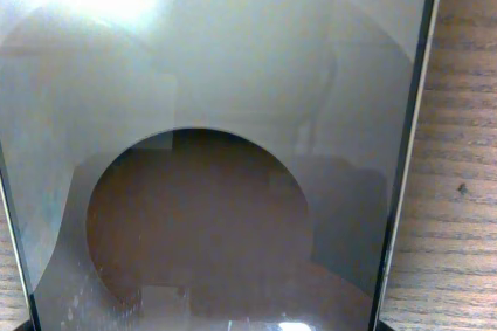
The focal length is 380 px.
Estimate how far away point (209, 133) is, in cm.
7.7
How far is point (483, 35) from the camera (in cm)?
7.0
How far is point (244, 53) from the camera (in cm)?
7.0
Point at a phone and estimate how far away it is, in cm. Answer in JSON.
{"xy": [201, 118], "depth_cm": 7.6}
